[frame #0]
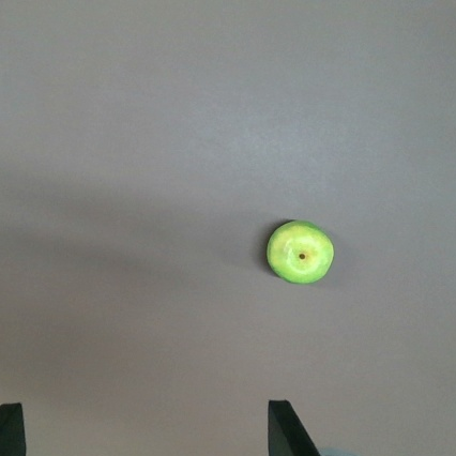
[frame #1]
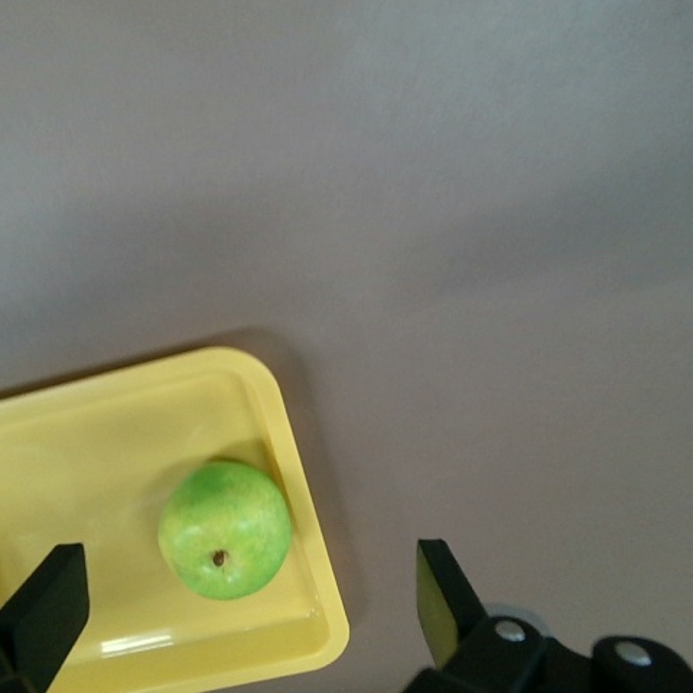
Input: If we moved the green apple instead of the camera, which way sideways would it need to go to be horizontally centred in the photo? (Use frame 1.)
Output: right
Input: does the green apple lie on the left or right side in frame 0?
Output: right
